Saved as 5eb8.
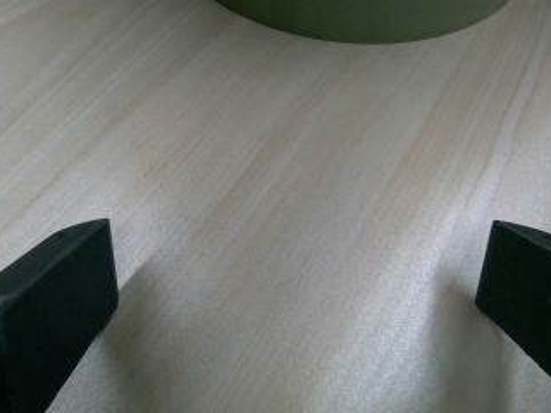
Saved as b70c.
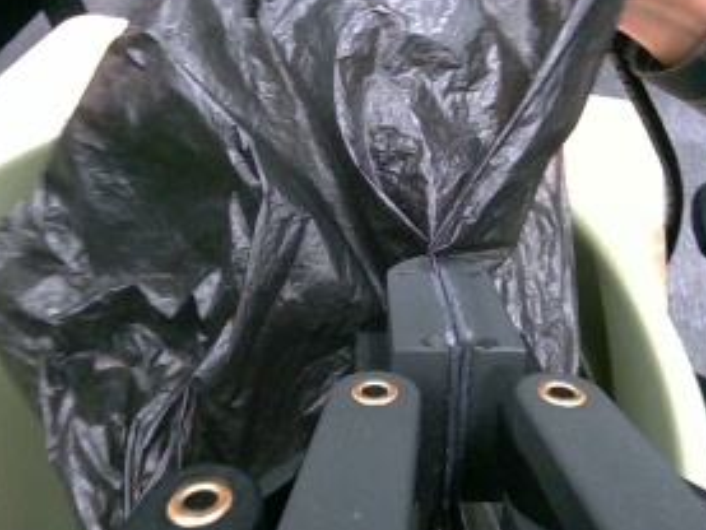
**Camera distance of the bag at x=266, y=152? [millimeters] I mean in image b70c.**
~127 millimetres

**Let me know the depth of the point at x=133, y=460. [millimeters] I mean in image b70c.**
~116 millimetres

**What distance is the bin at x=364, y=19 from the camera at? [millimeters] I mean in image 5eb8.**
~132 millimetres

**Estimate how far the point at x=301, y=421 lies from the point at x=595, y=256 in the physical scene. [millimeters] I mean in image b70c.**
~86 millimetres

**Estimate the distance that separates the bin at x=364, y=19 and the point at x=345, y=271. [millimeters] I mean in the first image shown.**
~90 millimetres

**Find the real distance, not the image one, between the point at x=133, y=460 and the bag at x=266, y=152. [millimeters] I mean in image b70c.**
~72 millimetres

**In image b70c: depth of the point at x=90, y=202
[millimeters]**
~143 millimetres

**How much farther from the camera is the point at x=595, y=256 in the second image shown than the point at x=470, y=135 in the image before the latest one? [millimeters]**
20 millimetres

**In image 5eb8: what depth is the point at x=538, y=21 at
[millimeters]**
~150 millimetres

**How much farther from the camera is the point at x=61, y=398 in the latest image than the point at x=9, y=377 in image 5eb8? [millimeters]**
78 millimetres

